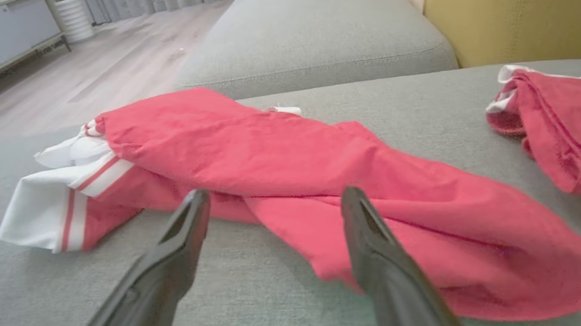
[request] The point at column 90, row 12 closer than 2000 millimeters to the lens? True or false?
[reply] false
[request] From the camera's point of view, which is nearer: the point at column 180, row 22 or the garment near column 310, row 171? Use a full sentence.
[reply] Of the point at column 180, row 22 and the garment near column 310, row 171, the camera is closer to the garment near column 310, row 171.
[request] From the camera, how far is the point at column 151, row 259? Use a full sentence.
[reply] Looking through the camera, the point at column 151, row 259 is about 77 millimeters away.
